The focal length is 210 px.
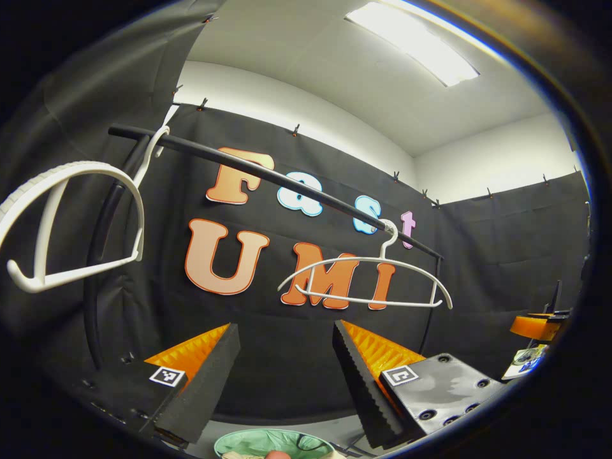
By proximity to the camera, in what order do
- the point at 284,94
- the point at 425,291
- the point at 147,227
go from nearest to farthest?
1. the point at 147,227
2. the point at 425,291
3. the point at 284,94

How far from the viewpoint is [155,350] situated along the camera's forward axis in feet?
1.792

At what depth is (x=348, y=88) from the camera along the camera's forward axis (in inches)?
54.23

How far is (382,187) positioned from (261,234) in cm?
74.5

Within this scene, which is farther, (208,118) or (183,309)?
(208,118)

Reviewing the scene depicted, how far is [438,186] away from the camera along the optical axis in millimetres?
1761

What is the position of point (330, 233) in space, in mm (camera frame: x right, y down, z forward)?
(112, 21, 917)

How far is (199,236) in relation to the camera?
70.0 cm

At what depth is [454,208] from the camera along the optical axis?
1.196 meters

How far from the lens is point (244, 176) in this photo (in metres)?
0.818

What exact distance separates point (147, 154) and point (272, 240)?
661 millimetres

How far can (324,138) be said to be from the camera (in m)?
1.429

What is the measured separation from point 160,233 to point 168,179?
26.1 cm

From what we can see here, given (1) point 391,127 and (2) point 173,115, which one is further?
(1) point 391,127

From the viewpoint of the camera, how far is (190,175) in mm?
726

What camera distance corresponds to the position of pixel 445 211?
4.110 feet

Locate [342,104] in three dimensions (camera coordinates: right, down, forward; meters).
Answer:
(0.387, -1.358, 1.606)

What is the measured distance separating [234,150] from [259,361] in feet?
3.458

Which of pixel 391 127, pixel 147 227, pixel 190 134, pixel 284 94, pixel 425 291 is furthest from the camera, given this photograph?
pixel 391 127

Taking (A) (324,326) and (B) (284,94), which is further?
(B) (284,94)

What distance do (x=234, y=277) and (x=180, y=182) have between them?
0.508 metres

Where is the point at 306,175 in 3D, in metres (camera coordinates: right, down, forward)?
(0.008, -0.291, 0.942)

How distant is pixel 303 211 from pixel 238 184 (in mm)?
312
